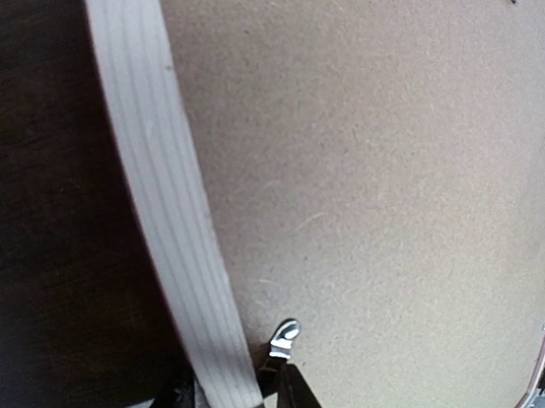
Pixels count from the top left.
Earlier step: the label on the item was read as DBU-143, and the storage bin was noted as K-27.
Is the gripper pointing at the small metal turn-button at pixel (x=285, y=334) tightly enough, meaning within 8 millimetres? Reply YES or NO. NO
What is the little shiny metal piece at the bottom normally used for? Holding a backing board in place
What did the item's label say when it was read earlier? The item's label said DBU-143.
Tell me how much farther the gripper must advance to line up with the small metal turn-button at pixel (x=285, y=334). Something like 6 millimetres.
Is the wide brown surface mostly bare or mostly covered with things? Mostly bare
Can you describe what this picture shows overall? A close view shows a flat brown board with a pale, grained strip along its left side. A small shiny metal piece sits near the bottom, close to some dark tips. A dark surface fills the left of the picture.
